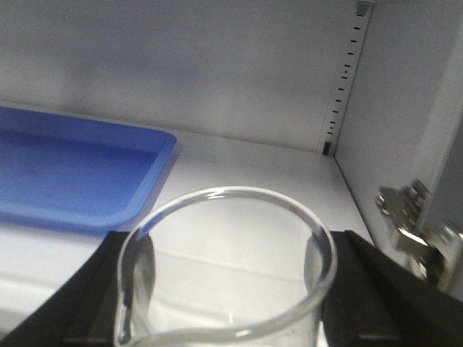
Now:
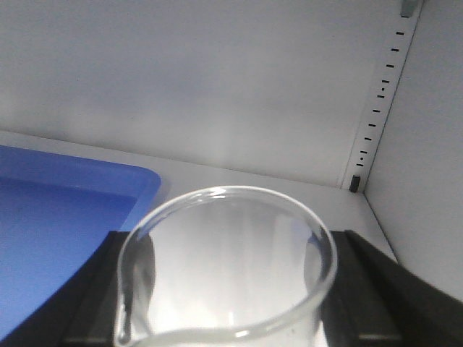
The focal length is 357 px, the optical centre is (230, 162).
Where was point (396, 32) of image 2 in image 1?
[354, 27]
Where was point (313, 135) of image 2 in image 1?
[293, 109]
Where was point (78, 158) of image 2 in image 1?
[112, 124]
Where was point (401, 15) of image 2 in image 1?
[357, 14]
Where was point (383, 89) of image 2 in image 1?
[345, 71]
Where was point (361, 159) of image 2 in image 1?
[331, 128]
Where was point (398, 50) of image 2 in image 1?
[356, 41]
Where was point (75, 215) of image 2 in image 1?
[114, 162]
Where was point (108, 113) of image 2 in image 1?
[129, 93]
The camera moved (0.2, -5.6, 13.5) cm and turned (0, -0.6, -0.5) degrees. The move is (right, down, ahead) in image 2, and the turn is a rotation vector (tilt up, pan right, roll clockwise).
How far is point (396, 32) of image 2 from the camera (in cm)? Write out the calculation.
In image 1: (354, 27)
Lens distortion: small
Corrected for the turn = (354, 27) rotated by (0, 0.6, 0.5) degrees = (359, 28)
Shift in x = 359 − 396 = -37 px
Pixels from centre = 359 − 230 = 129 px
Depth = (focal length × move right − pixels from centre × move ahead) / shift = (357 × 0.2 − 129 × 13.5) / (-37) = (71.4 − 1741.5) / (-37) = -1670.1 / (-37) = 45.1 cm
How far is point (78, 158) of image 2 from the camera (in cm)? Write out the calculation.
In image 1: (112, 124)
Lens distortion: small
Corrected for the turn = (112, 124) rotated by (0, 0.6, 0.5) degrees = (116, 123)
Shift in x = 116 − 78 = 38 px
Pixels from centre = 116 − 230 = -114 px
Depth = (focal length × move right − pixels from centre × move ahead) / shift = (357 × 0.2 − (-114) × 13.5) / 38 = (71.4 − (-1539)) / 38 = 1610.4 / 38 = 42.4 cm
